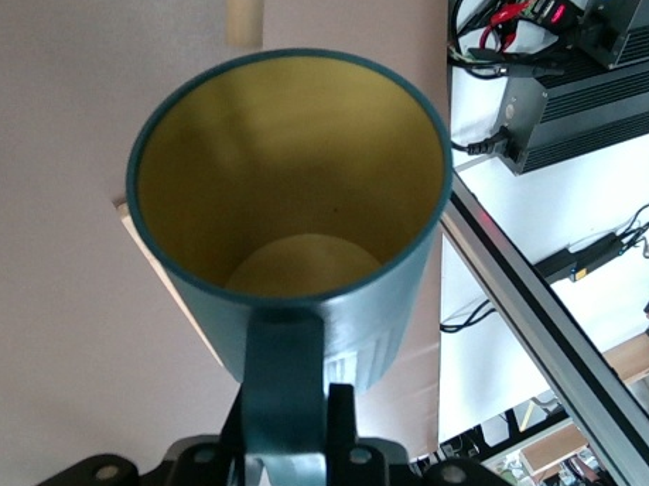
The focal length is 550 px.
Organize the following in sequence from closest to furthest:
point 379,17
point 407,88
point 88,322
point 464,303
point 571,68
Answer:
point 407,88, point 379,17, point 571,68, point 88,322, point 464,303

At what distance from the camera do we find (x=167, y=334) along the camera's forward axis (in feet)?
2.178

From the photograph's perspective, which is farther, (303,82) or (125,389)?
(125,389)

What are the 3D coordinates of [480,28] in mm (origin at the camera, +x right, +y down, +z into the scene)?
(146, -201, 506)

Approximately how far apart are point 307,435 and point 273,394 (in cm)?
1.2

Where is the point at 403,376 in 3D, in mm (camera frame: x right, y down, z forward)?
(153, 257, 1061)

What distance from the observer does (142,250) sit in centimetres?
52.7

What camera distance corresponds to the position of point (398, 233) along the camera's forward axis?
19.4 centimetres

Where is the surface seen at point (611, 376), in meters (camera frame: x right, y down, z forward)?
(0.241, 0.112, 0.459)

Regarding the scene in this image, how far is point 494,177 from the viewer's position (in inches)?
27.47

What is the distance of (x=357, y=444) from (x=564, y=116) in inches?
21.20

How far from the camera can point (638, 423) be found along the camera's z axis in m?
0.437

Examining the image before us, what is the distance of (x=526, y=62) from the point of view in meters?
0.519

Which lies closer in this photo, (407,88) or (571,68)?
(407,88)

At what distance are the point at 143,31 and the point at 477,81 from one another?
337 millimetres

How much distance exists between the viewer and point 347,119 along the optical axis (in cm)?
17.3

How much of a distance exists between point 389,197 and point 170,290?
1.528 ft

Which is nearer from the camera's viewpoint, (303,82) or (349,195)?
(303,82)

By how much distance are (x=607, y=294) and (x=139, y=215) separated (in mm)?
1284

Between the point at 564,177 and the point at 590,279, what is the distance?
1.399ft

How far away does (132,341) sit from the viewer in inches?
25.49

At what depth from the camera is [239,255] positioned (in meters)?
0.214

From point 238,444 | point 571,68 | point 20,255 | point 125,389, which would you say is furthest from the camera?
point 125,389
